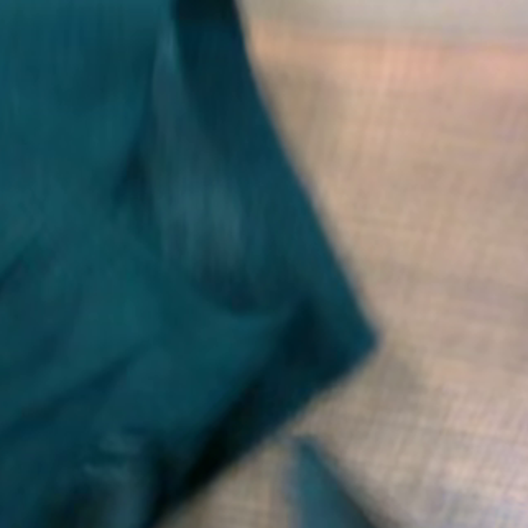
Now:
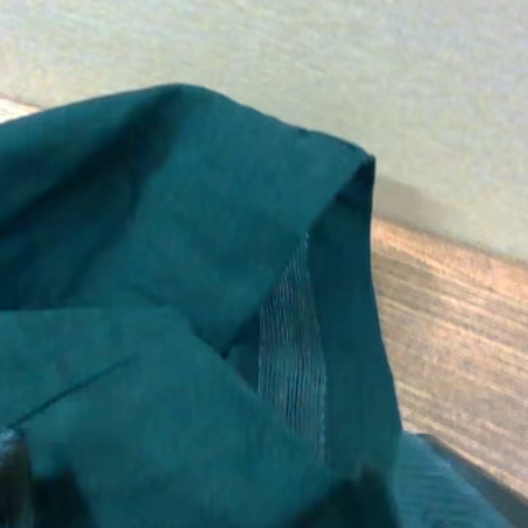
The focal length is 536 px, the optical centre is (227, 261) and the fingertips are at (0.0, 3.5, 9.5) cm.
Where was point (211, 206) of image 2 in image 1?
[41, 41]
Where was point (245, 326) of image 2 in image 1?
[130, 161]
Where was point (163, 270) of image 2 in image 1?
[15, 126]
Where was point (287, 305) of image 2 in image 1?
[166, 129]
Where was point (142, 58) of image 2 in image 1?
out of view
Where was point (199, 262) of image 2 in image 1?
[53, 109]
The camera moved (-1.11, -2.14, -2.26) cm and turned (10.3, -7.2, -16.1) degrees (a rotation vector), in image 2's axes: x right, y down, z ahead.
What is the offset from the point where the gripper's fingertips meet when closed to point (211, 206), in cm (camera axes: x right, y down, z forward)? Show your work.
In image 1: (41, 41)
Lens distortion: small
Without the rotation = (41, 41) rotated by (-10.3, 7.2, 16.1) degrees = (170, 121)
Disparity in y = 121 - 206 = -85 px
Pixels from centre = 121 - 261 = -140 px
Depth = (focal length * move down - pixels from centre * move ahead) / disparity = (536 * (-2.14) - (-140) * (-2.26)) / (-85) = (-1147.04 - 316.4) / (-85) = -1463.44 / (-85) = 17.2 cm
Right of the camera = (x - centre x) * depth / focal length = (211 - 227) * 17.2 / 536 = -0.5 cm
Down from the camera = (y - centre y) * depth / focal length = (206 - 261) * 17.2 / 536 = -1.8 cm
From the fingertips = (right, down, depth) - fingertips = (-0.5, -1.8, 17.2) - (0.0, 3.5, 9.5) = (-0.5, -5.3, 7.7) cm
Would closing now pinch that exact spot? no
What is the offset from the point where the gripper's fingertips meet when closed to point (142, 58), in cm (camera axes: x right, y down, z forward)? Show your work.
In image 1: out of view, so can't triangulate
Depth: about 23.2 cm
Right of the camera = (x - centre x) * depth / focal length = (142 - 227) * 23.2 / 536 = -3.7 cm
Down from the camera = (y - centre y) * depth / focal length = (58 - 261) * 23.2 / 536 = -8.8 cm
From the fingertips = (right, down, depth) - fingertips = (-3.7, -8.8, 23.2) - (0.0, 3.5, 9.5) = (-3.7, -12.3, 13.7) cm
Would closing now pinch that exact spot? no
